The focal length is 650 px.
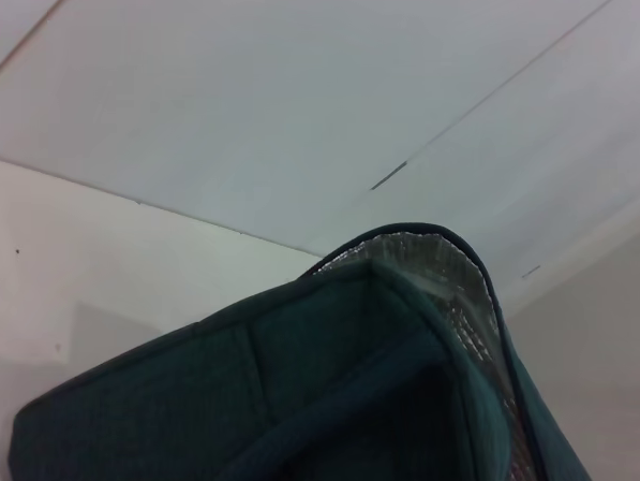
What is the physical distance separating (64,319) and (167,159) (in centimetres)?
15.0

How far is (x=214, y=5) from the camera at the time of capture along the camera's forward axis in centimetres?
36.3

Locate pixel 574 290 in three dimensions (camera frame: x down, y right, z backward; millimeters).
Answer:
(119, 605, -1571)

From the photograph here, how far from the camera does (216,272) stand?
522 millimetres

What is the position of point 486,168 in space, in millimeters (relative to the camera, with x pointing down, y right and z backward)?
(-82, 187, -741)

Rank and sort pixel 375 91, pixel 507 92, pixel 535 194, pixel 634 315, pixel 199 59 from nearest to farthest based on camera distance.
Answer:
pixel 199 59, pixel 375 91, pixel 507 92, pixel 535 194, pixel 634 315

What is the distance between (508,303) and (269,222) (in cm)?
100.7

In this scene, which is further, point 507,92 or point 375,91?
point 507,92

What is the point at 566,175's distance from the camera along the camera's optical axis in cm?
89.0

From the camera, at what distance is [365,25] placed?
435 mm

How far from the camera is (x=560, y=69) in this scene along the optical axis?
0.616 m

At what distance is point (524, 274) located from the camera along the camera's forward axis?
51.51 inches

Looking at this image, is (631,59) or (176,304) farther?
(631,59)

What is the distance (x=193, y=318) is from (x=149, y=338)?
0.187 ft

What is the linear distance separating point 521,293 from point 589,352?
9.91 inches

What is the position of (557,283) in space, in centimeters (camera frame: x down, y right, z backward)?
(10.4, 56.8, -157.2)

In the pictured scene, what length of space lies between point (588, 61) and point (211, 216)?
38.4cm

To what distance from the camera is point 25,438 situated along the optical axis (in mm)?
278

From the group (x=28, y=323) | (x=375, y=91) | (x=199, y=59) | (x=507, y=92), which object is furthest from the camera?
(x=507, y=92)

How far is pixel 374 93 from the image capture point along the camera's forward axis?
1.672 ft

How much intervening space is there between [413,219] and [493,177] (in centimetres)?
10.7

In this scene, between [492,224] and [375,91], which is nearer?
[375,91]

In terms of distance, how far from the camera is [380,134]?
56.7cm
